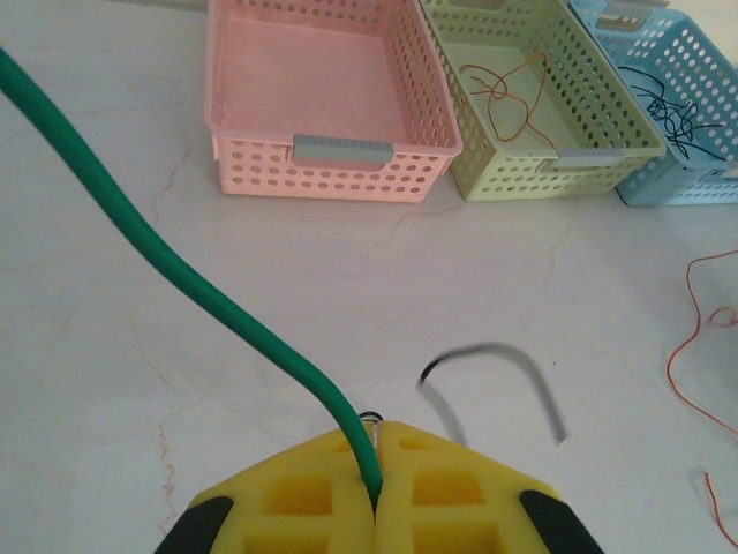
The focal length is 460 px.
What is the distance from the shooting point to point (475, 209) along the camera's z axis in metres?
0.47

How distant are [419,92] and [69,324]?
0.38m

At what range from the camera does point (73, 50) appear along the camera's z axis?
44.7 cm

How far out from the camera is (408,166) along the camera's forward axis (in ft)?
1.27

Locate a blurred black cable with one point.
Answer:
(531, 366)

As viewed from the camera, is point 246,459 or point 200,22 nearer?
point 246,459

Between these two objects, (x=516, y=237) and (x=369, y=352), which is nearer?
(x=369, y=352)

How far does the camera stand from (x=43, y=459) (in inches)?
10.83

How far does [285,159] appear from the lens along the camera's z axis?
1.185 ft

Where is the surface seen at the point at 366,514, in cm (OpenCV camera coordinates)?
(0.0, 3.2, 6.1)

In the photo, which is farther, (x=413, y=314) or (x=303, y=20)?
(x=303, y=20)

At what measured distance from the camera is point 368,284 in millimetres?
391

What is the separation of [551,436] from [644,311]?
18.3 centimetres

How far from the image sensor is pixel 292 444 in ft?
1.03

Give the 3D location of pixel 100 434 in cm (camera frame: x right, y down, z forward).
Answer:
(-17.3, 10.2, 28.9)

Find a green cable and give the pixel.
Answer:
(173, 266)

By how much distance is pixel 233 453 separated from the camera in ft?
0.99

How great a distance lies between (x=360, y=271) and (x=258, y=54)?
0.947ft

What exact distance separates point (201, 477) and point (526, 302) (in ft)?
1.00
